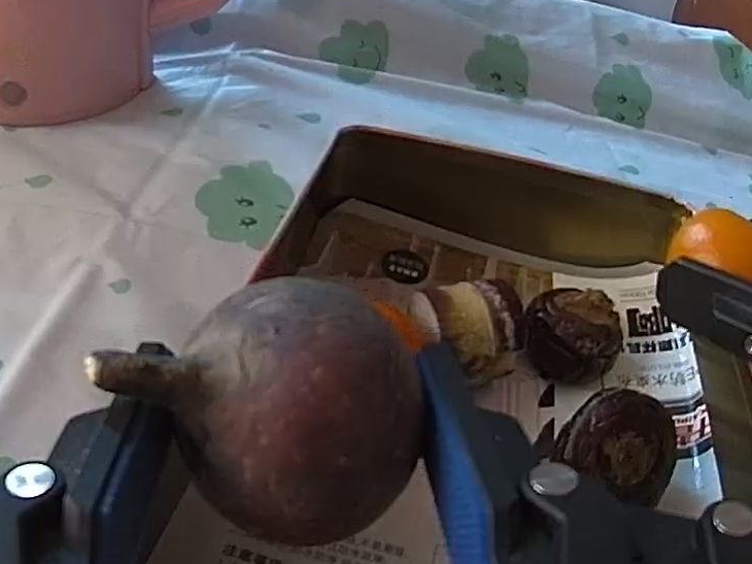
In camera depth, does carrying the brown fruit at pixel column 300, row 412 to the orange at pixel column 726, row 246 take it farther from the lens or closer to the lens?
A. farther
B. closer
A. farther
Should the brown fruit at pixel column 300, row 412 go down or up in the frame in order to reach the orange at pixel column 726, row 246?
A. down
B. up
B. up
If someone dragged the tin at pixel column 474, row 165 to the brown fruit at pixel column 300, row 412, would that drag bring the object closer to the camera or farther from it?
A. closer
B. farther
A. closer
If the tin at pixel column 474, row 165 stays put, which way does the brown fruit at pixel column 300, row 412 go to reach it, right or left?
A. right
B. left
A. right
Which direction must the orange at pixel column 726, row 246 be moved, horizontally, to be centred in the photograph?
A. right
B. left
B. left
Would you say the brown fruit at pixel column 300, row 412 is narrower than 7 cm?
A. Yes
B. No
A. Yes
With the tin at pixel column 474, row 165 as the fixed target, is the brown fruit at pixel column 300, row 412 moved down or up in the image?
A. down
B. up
B. up
